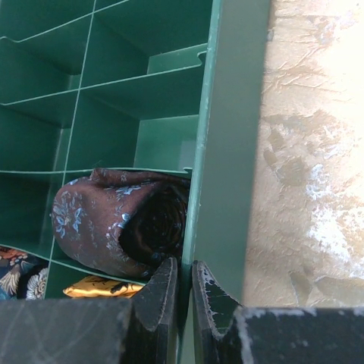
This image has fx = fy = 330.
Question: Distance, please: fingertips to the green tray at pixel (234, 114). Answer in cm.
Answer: 8.5 centimeters

